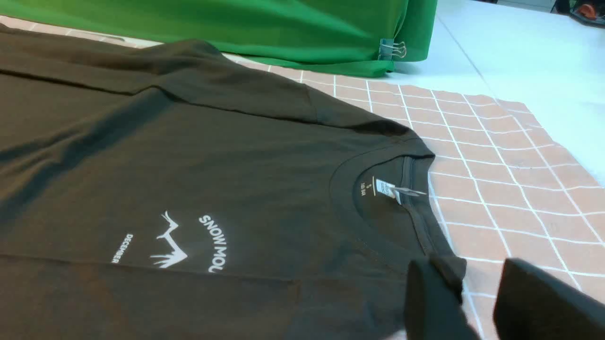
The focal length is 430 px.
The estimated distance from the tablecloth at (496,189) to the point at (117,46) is 51.6 centimetres.
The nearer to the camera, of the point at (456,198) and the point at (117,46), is the point at (456,198).
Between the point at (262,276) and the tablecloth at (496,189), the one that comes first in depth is the point at (262,276).
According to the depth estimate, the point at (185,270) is 30.5 centimetres from the camera.
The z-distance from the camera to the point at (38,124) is 42.6 centimetres.
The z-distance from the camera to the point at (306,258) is 33.1 centimetres.
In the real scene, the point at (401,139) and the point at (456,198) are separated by 10.5 centimetres, point to point.
